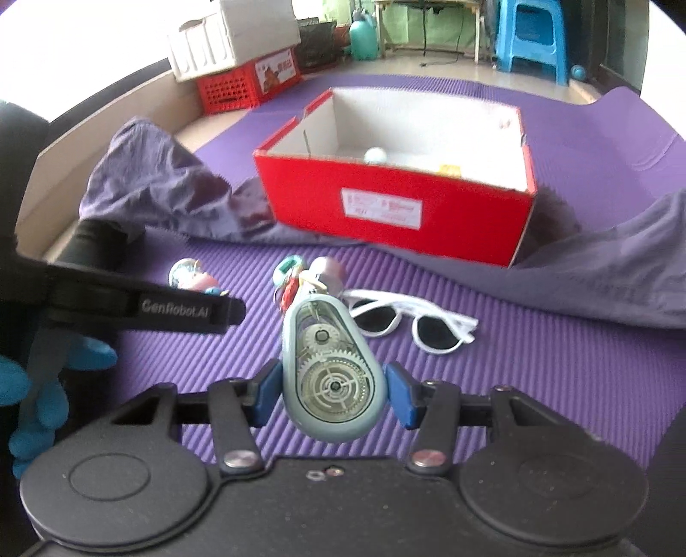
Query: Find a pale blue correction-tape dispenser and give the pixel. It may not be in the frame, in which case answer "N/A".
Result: (330, 369)
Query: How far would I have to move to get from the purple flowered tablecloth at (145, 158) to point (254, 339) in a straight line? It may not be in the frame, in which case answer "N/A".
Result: N/A
